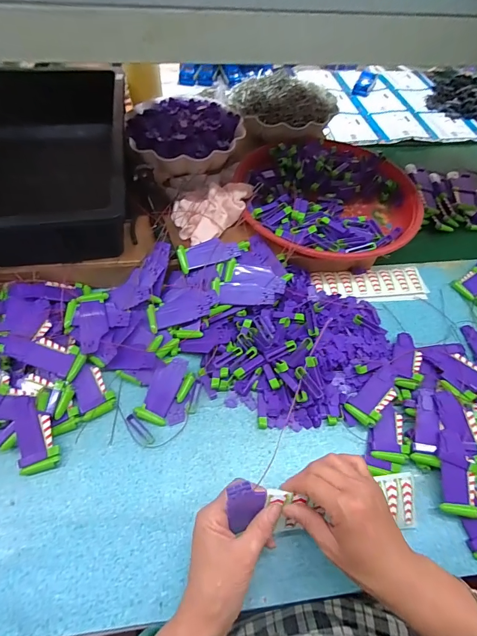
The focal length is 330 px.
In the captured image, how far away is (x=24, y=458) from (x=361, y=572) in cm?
37.3

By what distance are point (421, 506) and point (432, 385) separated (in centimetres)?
14.8

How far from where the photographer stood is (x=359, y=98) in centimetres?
99.0

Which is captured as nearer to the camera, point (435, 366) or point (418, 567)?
point (418, 567)

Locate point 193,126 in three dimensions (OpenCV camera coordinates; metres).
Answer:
(-0.081, -0.347, 0.602)

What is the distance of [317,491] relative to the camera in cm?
30.4

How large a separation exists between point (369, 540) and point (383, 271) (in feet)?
1.38

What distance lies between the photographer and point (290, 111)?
0.64 m

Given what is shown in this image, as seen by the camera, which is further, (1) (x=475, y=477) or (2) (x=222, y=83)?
(2) (x=222, y=83)

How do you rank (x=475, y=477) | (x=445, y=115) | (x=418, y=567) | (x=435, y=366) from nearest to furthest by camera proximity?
(x=418, y=567) → (x=475, y=477) → (x=435, y=366) → (x=445, y=115)

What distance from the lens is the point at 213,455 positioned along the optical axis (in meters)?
0.41

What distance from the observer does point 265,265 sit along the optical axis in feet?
1.65

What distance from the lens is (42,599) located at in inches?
13.07

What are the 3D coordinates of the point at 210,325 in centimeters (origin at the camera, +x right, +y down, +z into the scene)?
(-4.1, 1.0, 49.2)

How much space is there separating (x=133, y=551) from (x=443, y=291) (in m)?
0.60

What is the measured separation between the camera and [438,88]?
1.03 metres

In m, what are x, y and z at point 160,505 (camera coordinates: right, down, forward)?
(-0.089, 0.216, 0.382)

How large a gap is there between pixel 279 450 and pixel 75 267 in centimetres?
38.5

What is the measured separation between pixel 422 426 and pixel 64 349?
476mm

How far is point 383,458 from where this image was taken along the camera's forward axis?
409 millimetres

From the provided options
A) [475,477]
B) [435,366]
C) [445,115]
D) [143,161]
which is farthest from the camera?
[445,115]

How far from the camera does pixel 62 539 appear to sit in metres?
0.36

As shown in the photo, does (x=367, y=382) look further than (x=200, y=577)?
Yes
